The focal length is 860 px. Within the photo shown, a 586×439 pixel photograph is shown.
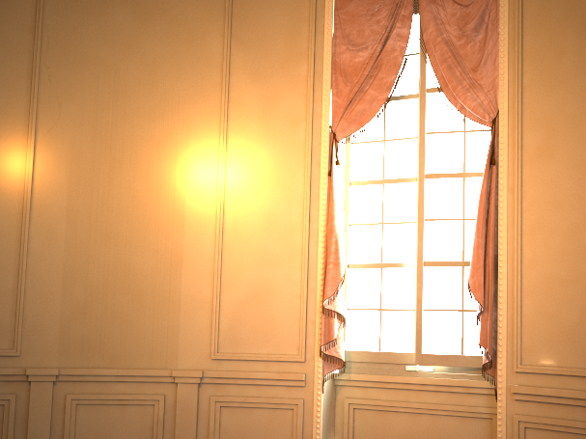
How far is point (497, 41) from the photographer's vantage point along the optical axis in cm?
567

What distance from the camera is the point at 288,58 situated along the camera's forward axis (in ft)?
21.2

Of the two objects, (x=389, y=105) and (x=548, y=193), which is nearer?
(x=548, y=193)

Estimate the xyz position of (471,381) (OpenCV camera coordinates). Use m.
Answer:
(1.21, 1.10, 5.70)

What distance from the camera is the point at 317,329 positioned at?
613 centimetres

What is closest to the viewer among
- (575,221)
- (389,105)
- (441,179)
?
(575,221)

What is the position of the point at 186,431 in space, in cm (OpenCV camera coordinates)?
(-76, 152, 620)

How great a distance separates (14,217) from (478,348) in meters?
3.39

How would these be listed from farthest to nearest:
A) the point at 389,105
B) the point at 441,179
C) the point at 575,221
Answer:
1. the point at 389,105
2. the point at 441,179
3. the point at 575,221

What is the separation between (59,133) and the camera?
644cm

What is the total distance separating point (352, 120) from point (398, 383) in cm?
192

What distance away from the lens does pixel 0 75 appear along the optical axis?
20.9ft

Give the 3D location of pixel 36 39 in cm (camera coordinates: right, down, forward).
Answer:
(-186, -132, 646)

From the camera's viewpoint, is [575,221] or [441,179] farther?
[441,179]

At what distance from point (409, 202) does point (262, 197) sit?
1095 millimetres

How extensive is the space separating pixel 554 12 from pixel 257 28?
228cm

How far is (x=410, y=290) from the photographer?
6076mm

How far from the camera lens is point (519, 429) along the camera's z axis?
17.1 feet

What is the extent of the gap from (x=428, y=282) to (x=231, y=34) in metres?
2.42

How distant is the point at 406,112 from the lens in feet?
20.6

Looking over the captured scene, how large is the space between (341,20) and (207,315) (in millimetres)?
2384

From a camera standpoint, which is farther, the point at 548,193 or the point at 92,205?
the point at 92,205

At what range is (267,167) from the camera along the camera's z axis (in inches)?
252
